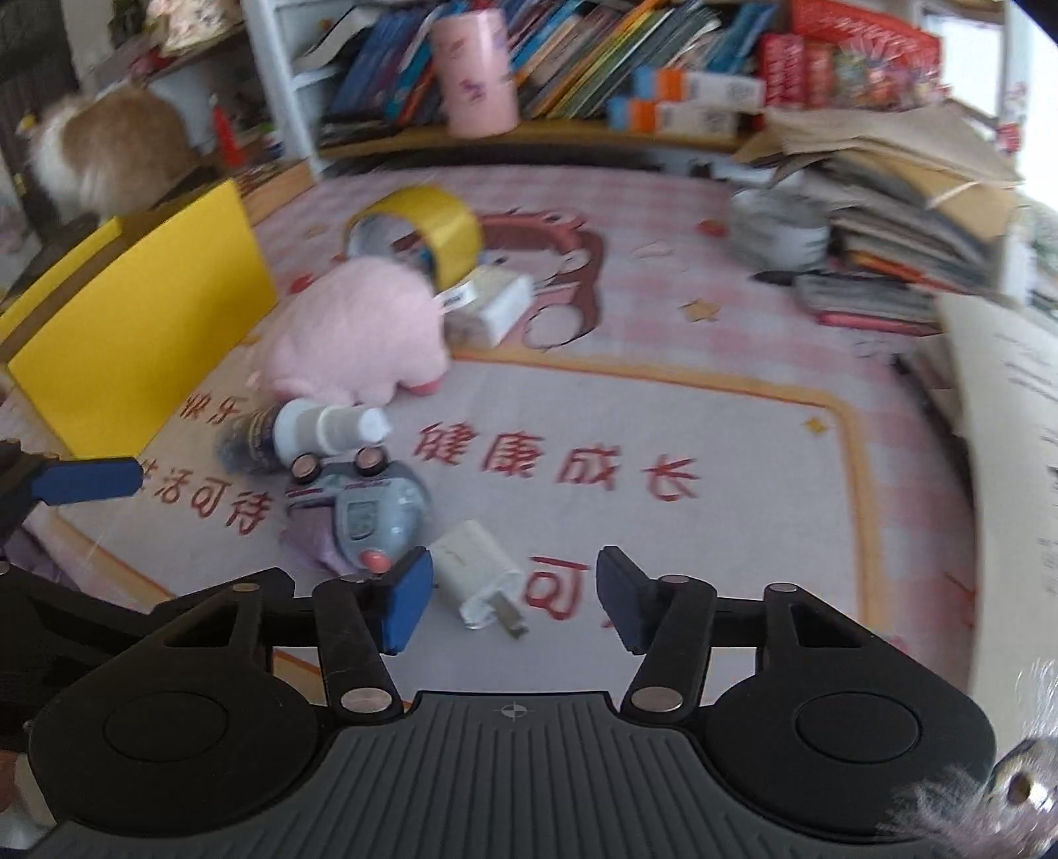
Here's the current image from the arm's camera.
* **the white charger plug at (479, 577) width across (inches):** 1.0
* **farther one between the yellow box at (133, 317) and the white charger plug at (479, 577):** yellow box
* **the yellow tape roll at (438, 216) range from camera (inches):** 10.8
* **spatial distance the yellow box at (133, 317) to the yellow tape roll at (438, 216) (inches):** 8.4
